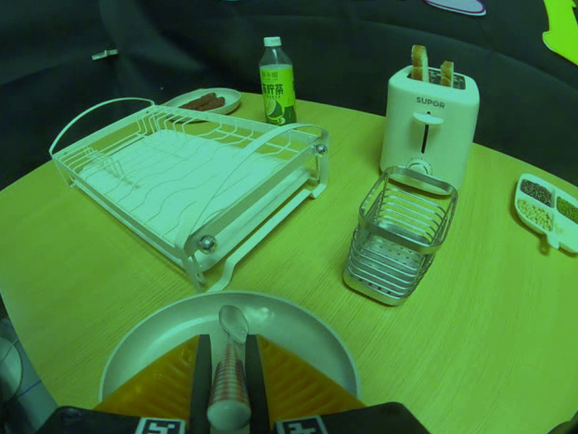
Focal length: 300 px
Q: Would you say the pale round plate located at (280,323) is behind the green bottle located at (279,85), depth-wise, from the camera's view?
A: no
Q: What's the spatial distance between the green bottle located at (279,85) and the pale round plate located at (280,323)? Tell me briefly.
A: About 42.3 cm apart.
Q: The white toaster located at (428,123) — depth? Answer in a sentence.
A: I'd estimate 30.9 cm.
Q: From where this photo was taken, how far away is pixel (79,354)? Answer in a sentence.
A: I'd estimate 21.2 cm.
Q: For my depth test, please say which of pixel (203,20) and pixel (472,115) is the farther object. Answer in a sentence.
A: That would be pixel (203,20).
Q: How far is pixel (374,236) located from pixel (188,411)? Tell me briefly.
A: Close to 20.2 cm.
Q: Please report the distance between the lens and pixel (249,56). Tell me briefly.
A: 72.1 cm.
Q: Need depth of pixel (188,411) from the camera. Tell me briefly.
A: Looks like 7.4 cm.
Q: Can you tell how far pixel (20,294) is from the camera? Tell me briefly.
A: Roughly 26.1 cm.
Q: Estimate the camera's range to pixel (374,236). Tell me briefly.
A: Around 24.1 cm.
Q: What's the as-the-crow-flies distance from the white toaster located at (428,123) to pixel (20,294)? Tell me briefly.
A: Roughly 55.6 cm.
